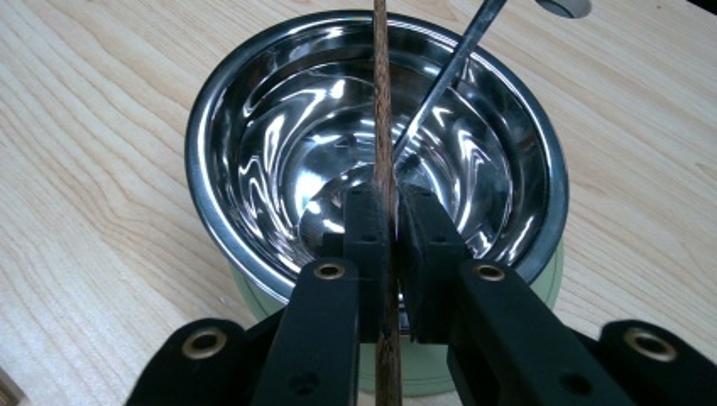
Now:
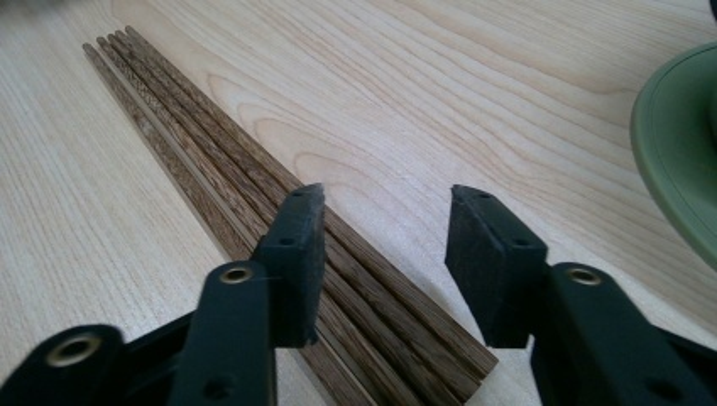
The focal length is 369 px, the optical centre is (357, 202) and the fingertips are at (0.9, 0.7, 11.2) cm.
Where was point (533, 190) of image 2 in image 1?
[125, 232]
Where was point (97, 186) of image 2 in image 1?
out of view
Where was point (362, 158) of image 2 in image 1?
out of view
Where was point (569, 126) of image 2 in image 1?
[184, 165]
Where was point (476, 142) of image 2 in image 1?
[90, 185]
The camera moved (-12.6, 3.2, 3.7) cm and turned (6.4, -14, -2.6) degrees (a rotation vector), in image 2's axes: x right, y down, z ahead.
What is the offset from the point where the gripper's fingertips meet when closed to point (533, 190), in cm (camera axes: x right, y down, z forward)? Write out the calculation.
In image 1: (125, 232)
Lens distortion: small
With the camera's turn undone = (125, 232) rotated by (-6.4, 14, 2.6) degrees = (232, 261)
Disparity in x = 232 − 533 = -301 px
Pixels from centre = 232 − 357 = -125 px
Depth = (focal length × move right − pixels from centre × move ahead) / disparity = (369 × (-12.6) − (-125) × 3.7) / (-301) = (-4649.4 − (-462.5)) / (-301) = -4186.9 / (-301) = 13.9 cm
Right of the camera = (x − centre x) × depth / focal length = (533 − 357) × 13.9 / 369 = 6.6 cm
Down from the camera = (y − centre y) × depth / focal length = (190 − 202) × 13.9 / 369 = -0.5 cm
Offset = (right, down, depth) − fingertips = (6.6, -0.5, 13.9) − (0.9, 0.7, 11.2) = (5.7, -1.2, 2.7) cm
If I closed now, would that point be between the fingertips? no
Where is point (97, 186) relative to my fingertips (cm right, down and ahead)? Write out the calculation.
In image 1: out of view, so can't triangulate
Depth by eye ≈ 15.2 cm
Right of the camera ≈ -10.9 cm
Down from the camera ≈ -0.7 cm
Offset = (right, down, depth) − fingertips = (-10.9, -0.7, 15.2) − (0.9, 0.7, 11.2) = (-11.8, -1.4, 4.0) cm
If I closed now, would that point be between the fingertips? no
